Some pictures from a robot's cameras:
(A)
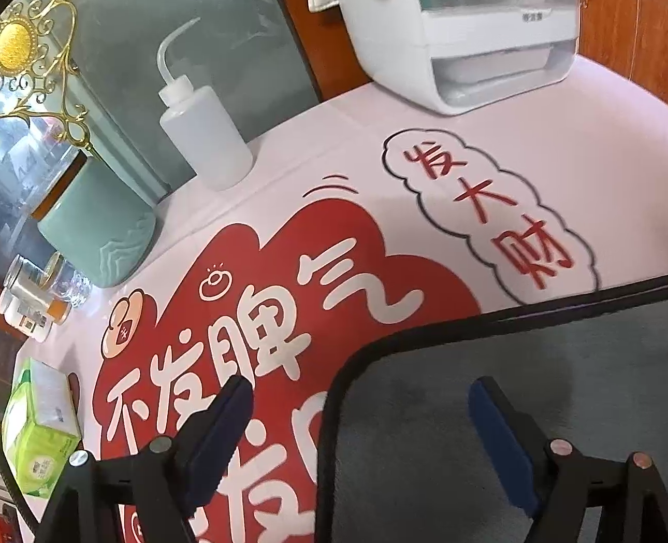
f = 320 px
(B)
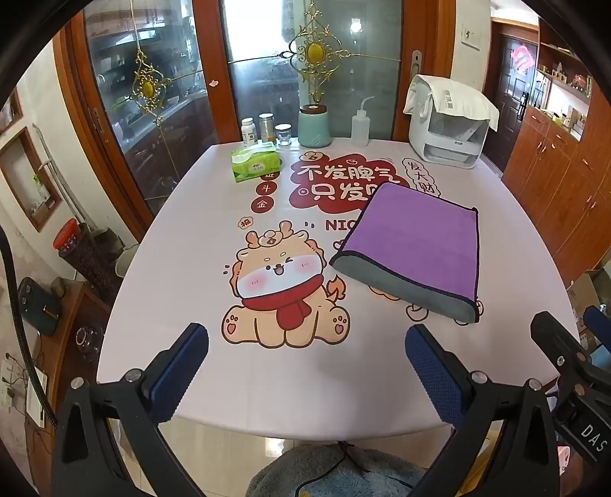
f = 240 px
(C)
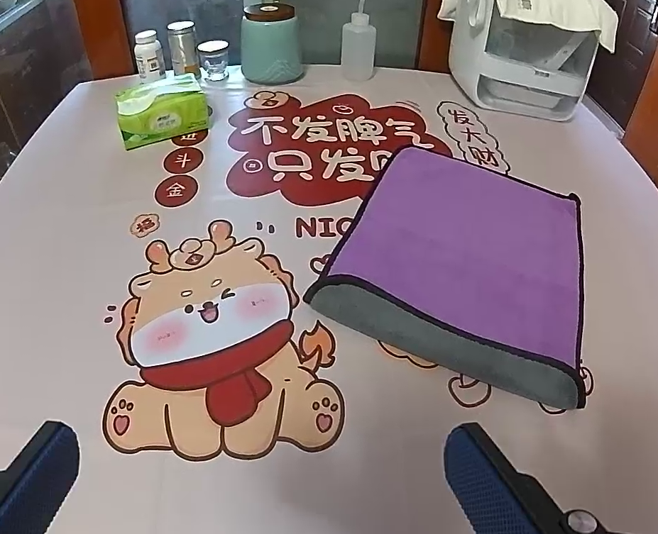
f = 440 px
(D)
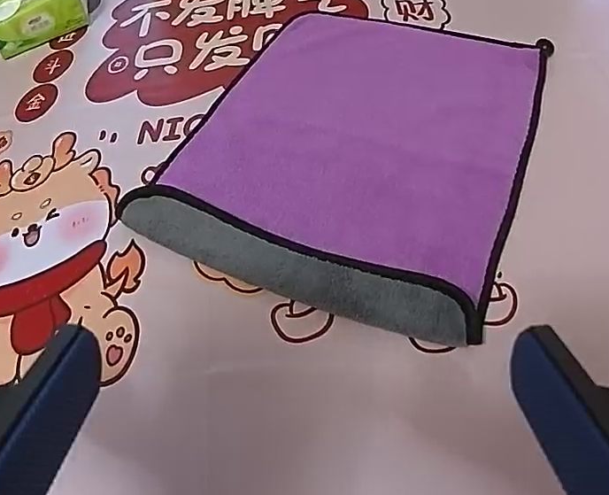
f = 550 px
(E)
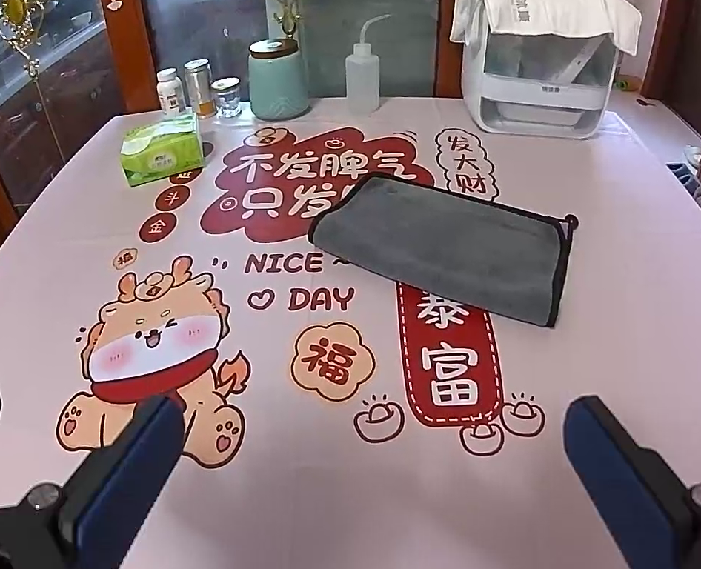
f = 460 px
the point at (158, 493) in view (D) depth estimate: 0.321 metres.
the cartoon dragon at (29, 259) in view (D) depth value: 0.434 metres.
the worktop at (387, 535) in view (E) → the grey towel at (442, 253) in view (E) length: 0.322 metres.
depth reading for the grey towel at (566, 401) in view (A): 0.119 metres.
